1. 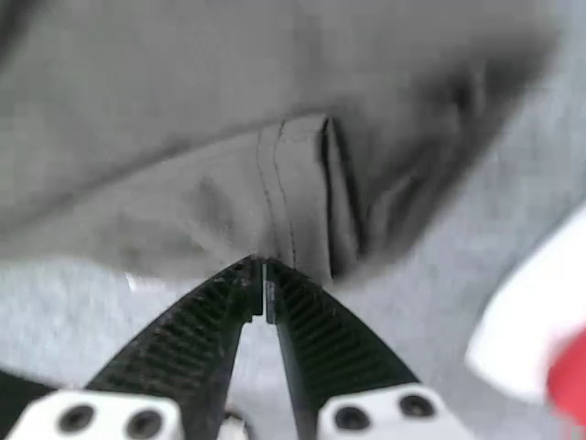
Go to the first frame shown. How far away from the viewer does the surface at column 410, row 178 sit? 137 mm
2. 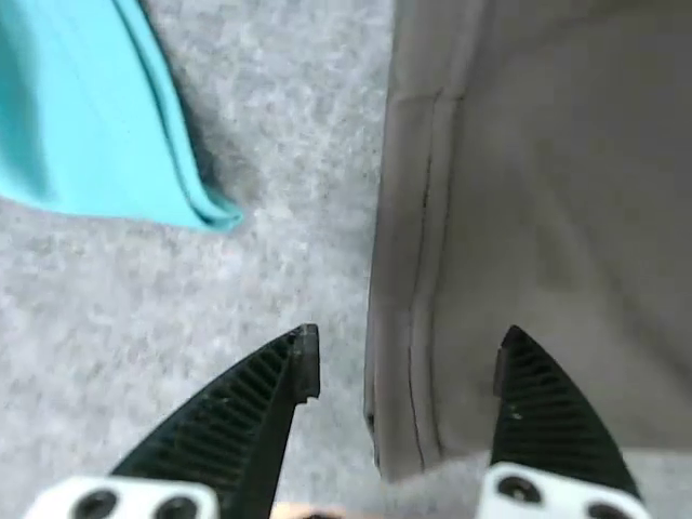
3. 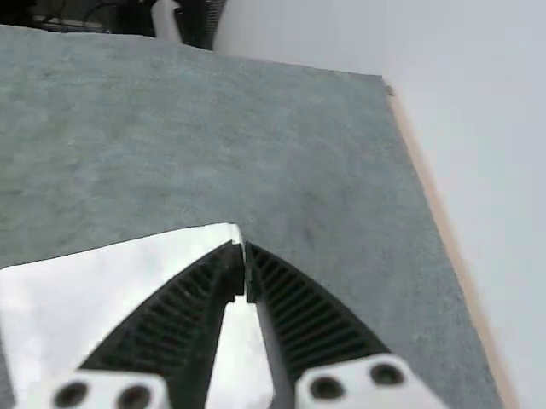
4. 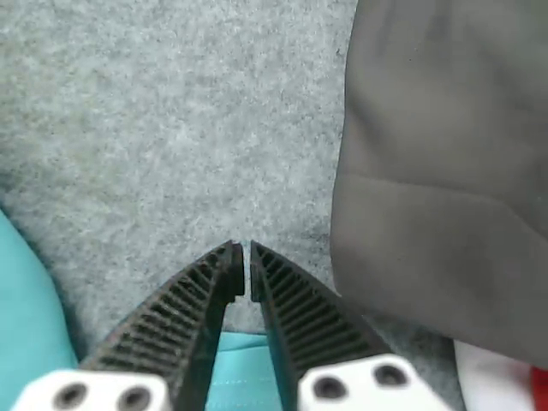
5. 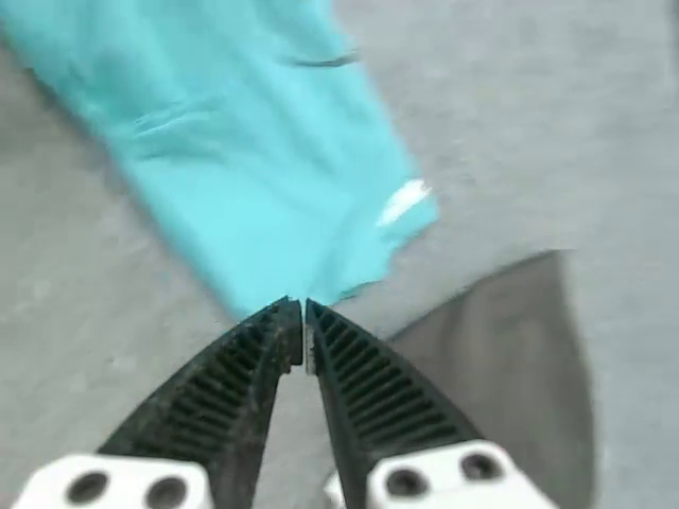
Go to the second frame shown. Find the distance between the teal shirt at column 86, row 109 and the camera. 118 mm
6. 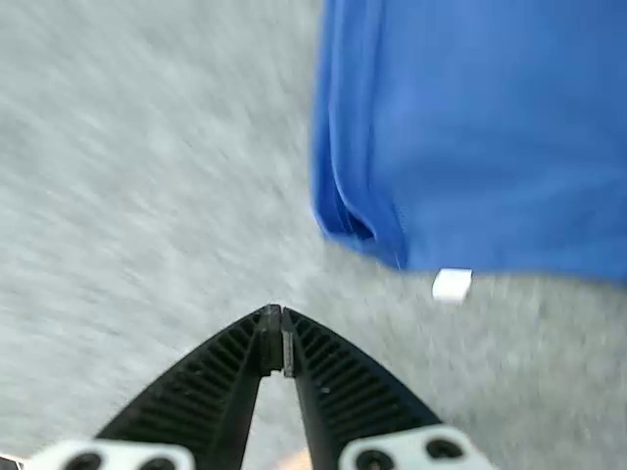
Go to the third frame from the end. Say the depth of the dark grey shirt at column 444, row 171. 125 mm
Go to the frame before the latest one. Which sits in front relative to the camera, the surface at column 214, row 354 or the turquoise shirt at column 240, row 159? the surface at column 214, row 354
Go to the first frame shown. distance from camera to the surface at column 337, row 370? 88 mm
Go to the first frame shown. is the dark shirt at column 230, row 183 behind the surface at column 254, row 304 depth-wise yes
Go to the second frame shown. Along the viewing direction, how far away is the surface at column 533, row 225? 138 mm
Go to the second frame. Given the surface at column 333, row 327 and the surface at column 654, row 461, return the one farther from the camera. the surface at column 654, row 461
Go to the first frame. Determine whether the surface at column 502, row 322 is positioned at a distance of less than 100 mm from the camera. no
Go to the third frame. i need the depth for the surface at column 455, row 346 376 mm
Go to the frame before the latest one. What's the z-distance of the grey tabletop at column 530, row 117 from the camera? 329 mm
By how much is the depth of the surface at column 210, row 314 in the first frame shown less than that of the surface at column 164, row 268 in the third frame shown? 194 mm
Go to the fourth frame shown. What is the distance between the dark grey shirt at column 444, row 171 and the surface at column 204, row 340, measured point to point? 89 mm
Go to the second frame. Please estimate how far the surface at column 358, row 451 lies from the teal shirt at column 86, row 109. 141 mm
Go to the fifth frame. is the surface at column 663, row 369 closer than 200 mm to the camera no
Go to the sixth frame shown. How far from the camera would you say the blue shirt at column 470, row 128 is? 187 mm
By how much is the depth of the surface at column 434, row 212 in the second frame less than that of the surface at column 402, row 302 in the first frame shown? 50 mm
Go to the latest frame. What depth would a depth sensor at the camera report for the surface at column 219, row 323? 224 mm
